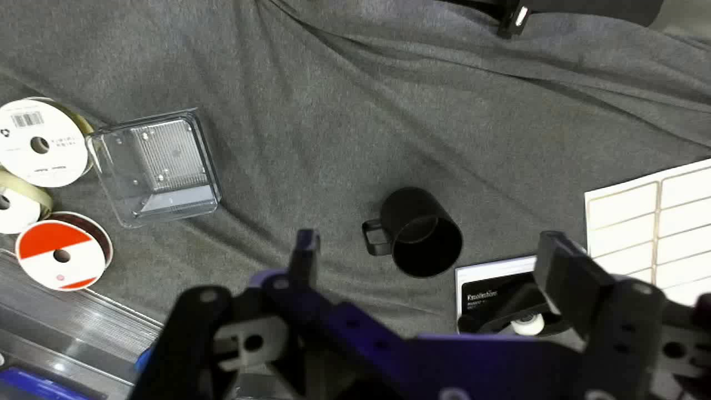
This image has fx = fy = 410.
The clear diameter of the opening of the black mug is 3.0 inches.
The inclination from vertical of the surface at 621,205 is 90°.
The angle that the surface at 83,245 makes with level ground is 3°.
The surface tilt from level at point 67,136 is 2°.
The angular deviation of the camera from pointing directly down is 25°.
